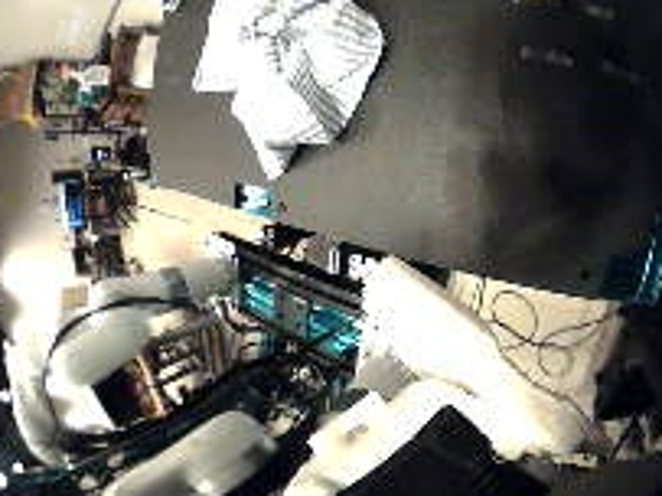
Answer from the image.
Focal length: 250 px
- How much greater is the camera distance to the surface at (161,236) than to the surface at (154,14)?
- ~192.3 cm
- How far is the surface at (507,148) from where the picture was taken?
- ~18.5 cm
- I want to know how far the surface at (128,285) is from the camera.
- ~39.1 cm
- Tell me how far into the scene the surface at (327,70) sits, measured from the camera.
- ~23.5 cm
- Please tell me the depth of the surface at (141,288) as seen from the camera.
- ~40.8 cm
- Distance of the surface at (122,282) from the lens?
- ~38.9 cm
